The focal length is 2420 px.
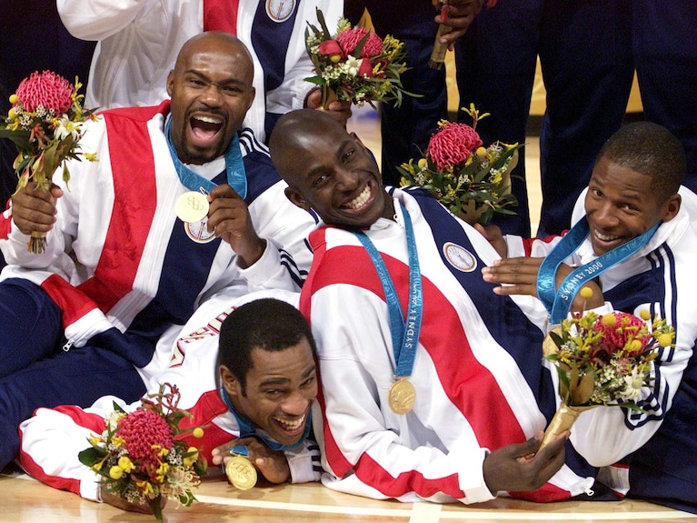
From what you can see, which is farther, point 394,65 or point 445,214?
point 394,65

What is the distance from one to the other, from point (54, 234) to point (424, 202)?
1446mm

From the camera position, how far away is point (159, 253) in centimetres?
891

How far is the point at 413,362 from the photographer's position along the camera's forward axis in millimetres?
7538

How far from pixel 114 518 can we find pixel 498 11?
431cm

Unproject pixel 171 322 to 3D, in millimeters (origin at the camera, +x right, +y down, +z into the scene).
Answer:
(-672, 231, 9174)

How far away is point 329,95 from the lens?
31.9 ft

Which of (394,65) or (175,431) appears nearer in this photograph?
(175,431)

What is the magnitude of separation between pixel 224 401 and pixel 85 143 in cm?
161

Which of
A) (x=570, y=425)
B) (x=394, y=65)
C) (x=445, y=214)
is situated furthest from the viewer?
(x=394, y=65)

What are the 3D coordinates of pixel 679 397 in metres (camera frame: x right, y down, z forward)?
(1.04, 0.43, 7.59)

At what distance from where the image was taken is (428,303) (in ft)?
25.0

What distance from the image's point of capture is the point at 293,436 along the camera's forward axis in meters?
7.58

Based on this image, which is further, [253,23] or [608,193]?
[253,23]

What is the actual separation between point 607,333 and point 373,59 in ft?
10.7

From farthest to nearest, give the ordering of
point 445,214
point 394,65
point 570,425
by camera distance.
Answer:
point 394,65 → point 445,214 → point 570,425

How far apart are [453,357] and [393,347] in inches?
8.2

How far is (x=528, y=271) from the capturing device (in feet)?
24.8

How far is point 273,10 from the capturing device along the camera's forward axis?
33.1 ft

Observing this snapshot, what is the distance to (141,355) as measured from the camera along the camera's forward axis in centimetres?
888

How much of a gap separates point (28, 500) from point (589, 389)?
1.93 meters

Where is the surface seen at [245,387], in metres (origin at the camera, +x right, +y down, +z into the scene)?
(-0.32, 0.39, 7.49)

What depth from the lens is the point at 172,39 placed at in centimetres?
1002
